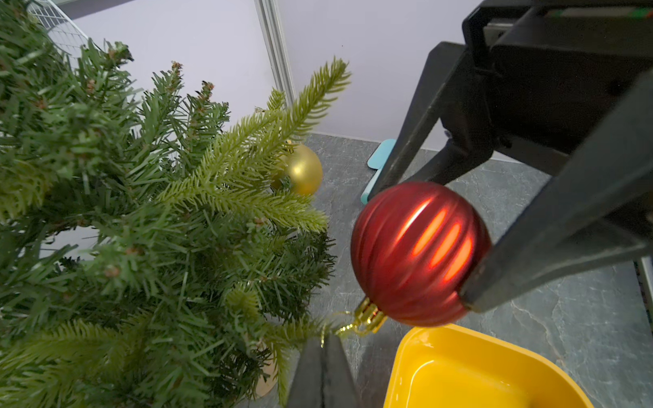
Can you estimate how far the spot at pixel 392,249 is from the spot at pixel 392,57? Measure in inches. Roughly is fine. ~23in.
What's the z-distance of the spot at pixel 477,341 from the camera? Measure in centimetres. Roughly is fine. ~29cm.
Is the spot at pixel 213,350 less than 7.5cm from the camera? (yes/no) No.
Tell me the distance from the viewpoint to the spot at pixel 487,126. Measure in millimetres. ~131mm.
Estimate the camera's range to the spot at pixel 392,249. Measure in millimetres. ~94mm.
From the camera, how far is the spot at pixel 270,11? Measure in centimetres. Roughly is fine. ~63cm.
